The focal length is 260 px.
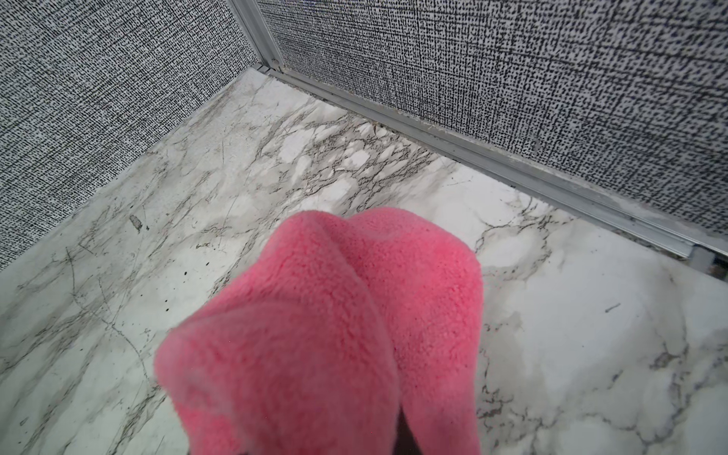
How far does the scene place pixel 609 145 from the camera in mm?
219

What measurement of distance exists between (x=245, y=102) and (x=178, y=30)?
0.13m

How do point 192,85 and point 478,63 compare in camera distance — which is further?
point 192,85

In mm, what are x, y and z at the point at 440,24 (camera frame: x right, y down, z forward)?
(86, -183, 254)

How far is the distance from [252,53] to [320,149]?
0.31m

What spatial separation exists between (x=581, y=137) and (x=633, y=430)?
0.21 meters

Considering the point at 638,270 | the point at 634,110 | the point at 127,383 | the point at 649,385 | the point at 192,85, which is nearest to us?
the point at 649,385

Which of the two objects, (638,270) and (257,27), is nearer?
(638,270)

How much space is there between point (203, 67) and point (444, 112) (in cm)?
41.2

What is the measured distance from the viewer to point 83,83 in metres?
0.36

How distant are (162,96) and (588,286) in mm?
591

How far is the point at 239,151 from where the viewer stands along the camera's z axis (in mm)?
365

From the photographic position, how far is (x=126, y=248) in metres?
0.33

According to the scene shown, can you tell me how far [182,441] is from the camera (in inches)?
7.75

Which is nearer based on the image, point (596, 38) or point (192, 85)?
point (596, 38)

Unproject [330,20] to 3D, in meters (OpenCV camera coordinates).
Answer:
(-0.034, -0.263, 0.358)

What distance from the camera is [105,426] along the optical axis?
220 mm

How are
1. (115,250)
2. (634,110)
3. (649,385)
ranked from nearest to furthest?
(649,385) < (634,110) < (115,250)

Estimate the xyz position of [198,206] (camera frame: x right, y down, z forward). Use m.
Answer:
(-0.203, -0.017, 0.330)

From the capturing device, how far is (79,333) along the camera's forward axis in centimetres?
28.3

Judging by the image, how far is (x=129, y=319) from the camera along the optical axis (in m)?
0.27

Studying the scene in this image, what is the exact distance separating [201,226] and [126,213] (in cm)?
16.1

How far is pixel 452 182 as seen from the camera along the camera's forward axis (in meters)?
0.24
